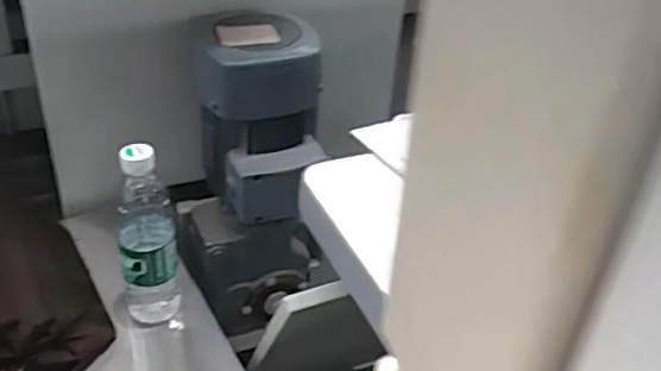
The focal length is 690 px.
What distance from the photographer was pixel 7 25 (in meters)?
0.859

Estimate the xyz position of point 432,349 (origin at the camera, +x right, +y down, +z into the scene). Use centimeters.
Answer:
(1.9, 3.0, 12.8)

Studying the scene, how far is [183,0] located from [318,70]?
0.194 m

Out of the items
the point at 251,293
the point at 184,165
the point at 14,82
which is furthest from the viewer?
the point at 184,165

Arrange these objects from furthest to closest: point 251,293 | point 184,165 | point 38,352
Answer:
point 184,165, point 251,293, point 38,352

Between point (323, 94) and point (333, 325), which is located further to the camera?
point (323, 94)

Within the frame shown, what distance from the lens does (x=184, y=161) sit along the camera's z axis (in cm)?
110.5

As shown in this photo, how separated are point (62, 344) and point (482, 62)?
742 millimetres

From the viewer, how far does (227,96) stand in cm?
80.0

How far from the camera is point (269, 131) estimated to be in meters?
0.845

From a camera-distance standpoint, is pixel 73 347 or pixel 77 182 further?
pixel 77 182

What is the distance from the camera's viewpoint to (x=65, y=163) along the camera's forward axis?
1147 mm

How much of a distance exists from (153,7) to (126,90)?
15.7cm

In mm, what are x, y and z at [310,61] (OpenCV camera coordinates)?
(-23, -144, 801)

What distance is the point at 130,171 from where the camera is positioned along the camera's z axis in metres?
0.718

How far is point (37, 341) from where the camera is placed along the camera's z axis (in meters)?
0.718

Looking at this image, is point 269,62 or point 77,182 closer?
point 269,62

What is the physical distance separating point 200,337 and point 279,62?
0.336 meters

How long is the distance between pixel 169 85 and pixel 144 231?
0.235 m

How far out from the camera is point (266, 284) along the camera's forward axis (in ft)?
3.307

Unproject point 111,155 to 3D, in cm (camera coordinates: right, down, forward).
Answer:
(-35.3, -4.9, 110.8)

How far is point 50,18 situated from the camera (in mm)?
836

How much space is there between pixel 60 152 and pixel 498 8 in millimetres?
1145
